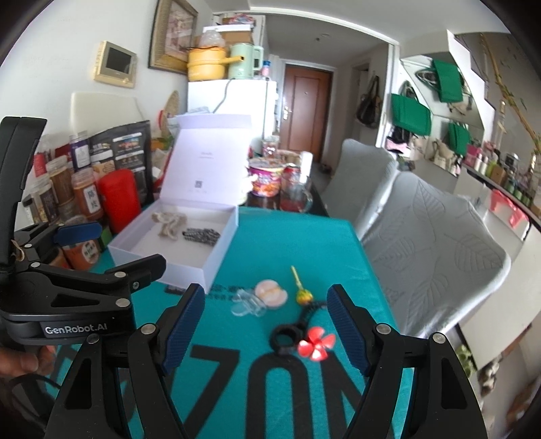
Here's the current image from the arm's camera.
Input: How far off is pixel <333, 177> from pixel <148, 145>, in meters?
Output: About 0.886 meters apart.
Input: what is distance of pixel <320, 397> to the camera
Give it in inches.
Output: 7.8 inches or so.
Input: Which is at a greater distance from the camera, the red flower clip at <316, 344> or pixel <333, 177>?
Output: Pixel <333, 177> is further away.
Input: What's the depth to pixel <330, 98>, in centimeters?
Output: The camera is 312.3 centimeters from pixel <330, 98>.
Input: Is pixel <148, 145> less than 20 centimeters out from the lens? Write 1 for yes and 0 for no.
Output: 0
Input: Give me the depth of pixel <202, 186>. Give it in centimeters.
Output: Depth: 49.2 centimeters.
